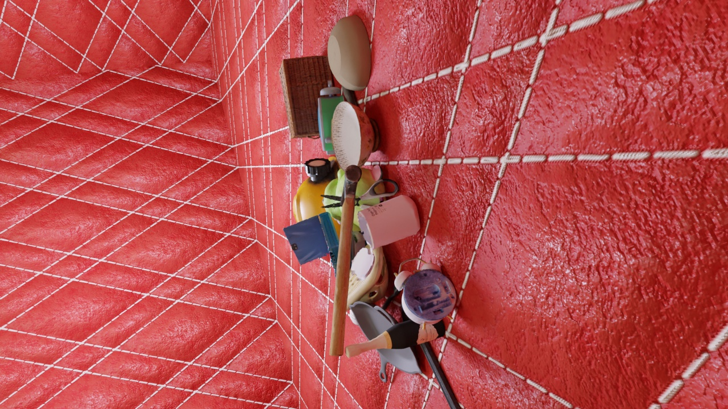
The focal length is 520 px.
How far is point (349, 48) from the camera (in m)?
1.051
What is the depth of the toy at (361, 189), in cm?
111.9
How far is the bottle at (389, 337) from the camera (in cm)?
93.4
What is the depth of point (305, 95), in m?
1.234
